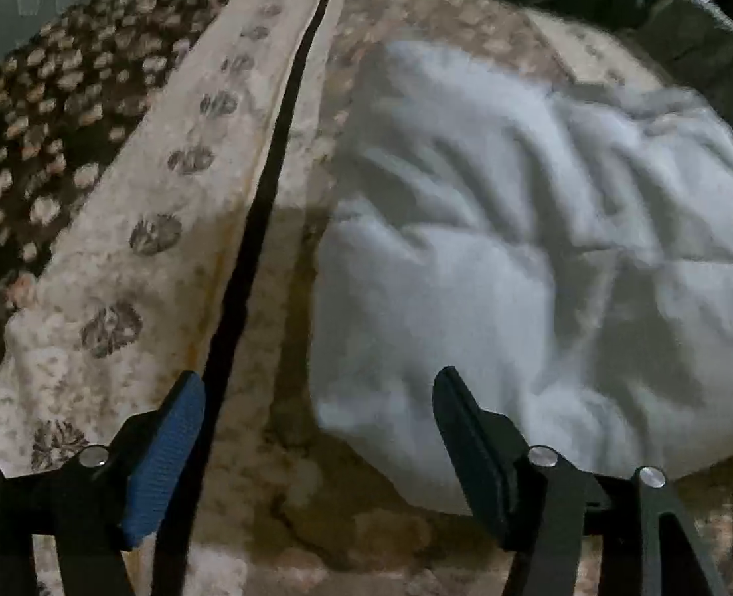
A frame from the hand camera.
Q1. Between the pale padded jacket at (570, 262) and the spot at pixel (29, 256), which is further from where the shot was taken?
A1. spot at pixel (29, 256)

Q2. Report the point-to-point distance between the pale padded jacket at (570, 262) and the spot at pixel (29, 256). [centimeters] No need to be exact. Number only.
A2. 38

Q3. From the camera, how far is the spot at pixel (400, 186), in centimeters? No need to be exact. Number only.
A3. 17

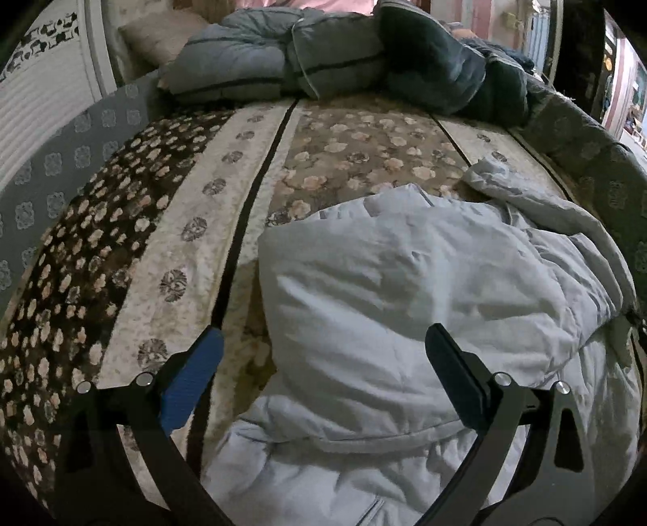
Q4. Between the spot at pixel (438, 250) and the bed at (194, 227), which is further from where the shot was taken?
A4. bed at (194, 227)

Q5. Report the point-to-point distance between the spot at pixel (241, 251) and the bed at (194, 227). [centimeters] No need to be exact. Number only.
A5. 11

Q6. From the camera, how far is the spot at pixel (137, 142), in centimeters? No need to be exact. Number only.
A6. 60

